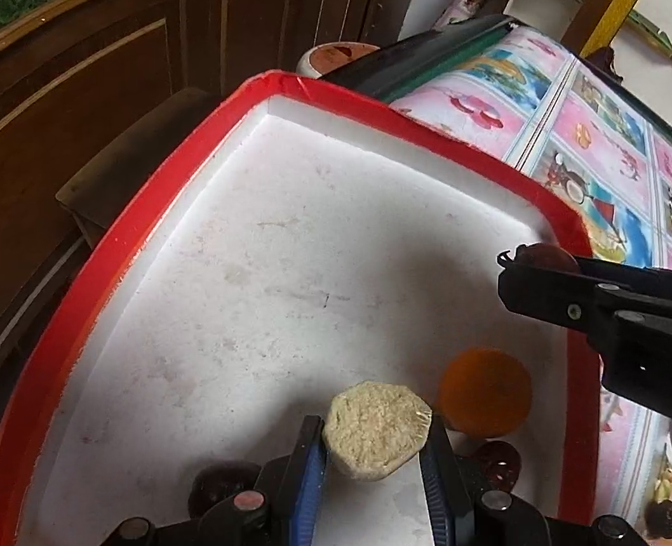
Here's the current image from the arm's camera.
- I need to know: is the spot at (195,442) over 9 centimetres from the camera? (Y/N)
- Y.
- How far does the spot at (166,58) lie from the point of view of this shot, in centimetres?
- Around 79.2 centimetres.
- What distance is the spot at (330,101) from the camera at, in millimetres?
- 204 millimetres or so.
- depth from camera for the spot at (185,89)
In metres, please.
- Depth: 0.720 metres.
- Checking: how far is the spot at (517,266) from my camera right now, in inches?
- The spot at (517,266) sits about 5.3 inches away.
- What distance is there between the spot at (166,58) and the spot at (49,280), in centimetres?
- I get 59.9 centimetres.
